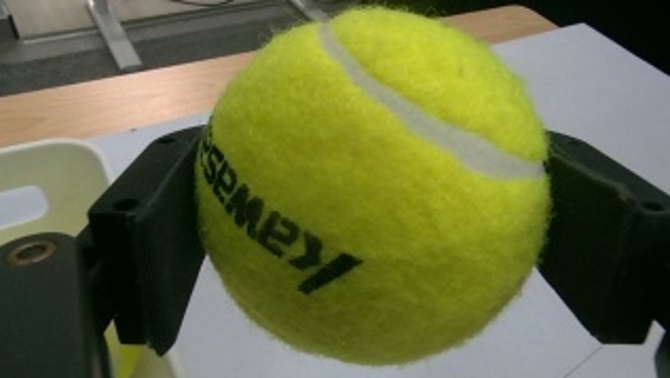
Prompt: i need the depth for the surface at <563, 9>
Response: About 132.8 cm.

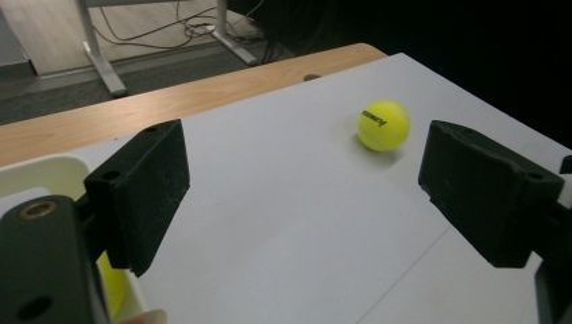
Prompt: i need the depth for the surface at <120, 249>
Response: About 7.1 cm.

